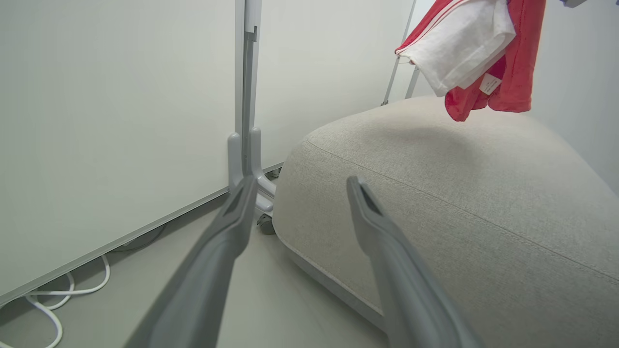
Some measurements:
### Estimate how far the spot at pixel (565,48) lies from the spot at pixel (132,80) in the physical scene. (in mm) Answer in a sentence.
The direct distance between the spot at pixel (132,80) and the spot at pixel (565,48) works out to 1505 millimetres.

### With the seat at pixel (435,203) as zero, what's the depth of the spot at pixel (281,204)? (in mm) Answer in a sentence.
The depth of the spot at pixel (281,204) minus the depth of the seat at pixel (435,203) comes out to 168 millimetres.

### What's the camera depth reading for the spot at pixel (80,189)? (in mm) Tell me briefly.
The spot at pixel (80,189) sits 393 millimetres from the camera.

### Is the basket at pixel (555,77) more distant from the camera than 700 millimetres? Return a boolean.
I can't see the basket here.

